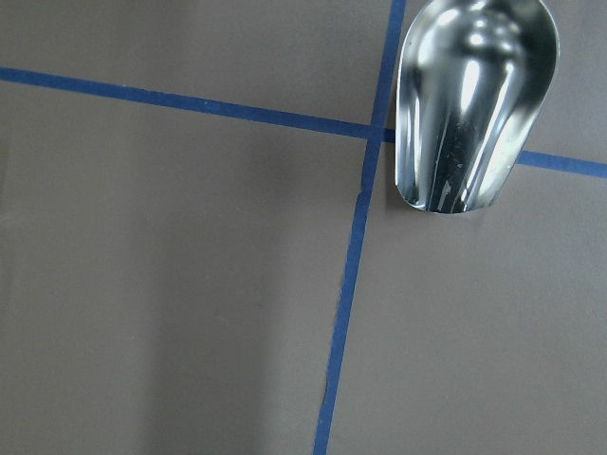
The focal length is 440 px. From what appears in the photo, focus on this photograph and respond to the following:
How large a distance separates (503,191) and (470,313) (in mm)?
92

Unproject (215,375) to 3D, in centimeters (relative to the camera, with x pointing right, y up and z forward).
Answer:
(-6.7, -11.3, 33.0)

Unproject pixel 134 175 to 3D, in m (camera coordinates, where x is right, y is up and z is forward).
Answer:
(-0.127, 0.037, 0.327)

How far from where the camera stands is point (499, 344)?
322 millimetres

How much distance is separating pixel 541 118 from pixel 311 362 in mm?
245

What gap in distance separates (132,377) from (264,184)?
6.98 inches

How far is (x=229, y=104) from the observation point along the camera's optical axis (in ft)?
1.06

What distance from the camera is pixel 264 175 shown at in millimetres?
324

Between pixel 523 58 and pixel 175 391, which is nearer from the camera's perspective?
pixel 523 58

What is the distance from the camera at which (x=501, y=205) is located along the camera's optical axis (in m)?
0.32

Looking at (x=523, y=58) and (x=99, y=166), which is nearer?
(x=523, y=58)

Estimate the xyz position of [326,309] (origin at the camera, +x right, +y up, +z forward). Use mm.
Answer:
(16, -62, 326)

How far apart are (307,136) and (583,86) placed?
0.20 m

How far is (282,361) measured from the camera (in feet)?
1.08

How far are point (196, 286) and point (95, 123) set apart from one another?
0.14 meters

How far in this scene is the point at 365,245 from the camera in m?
0.32

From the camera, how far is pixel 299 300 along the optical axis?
326 millimetres

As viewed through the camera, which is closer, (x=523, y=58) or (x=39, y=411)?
(x=523, y=58)

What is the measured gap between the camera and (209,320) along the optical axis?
329 millimetres

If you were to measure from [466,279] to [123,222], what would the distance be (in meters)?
0.26

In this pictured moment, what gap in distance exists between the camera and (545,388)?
0.32 m
